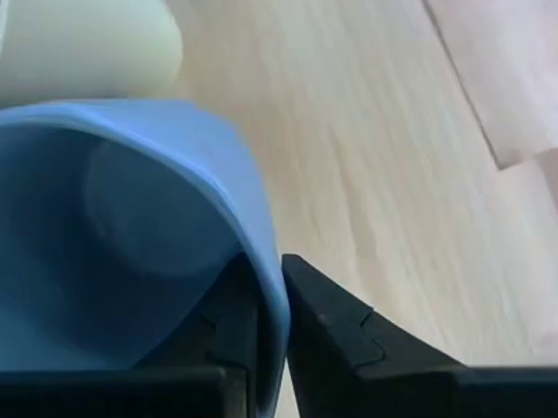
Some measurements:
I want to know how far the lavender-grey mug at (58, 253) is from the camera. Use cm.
13.2 centimeters

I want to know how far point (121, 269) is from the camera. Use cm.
15.0 centimeters

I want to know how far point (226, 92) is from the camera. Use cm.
20.9 centimeters

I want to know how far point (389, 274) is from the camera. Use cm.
21.8 centimeters

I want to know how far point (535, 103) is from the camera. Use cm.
33.1 centimeters

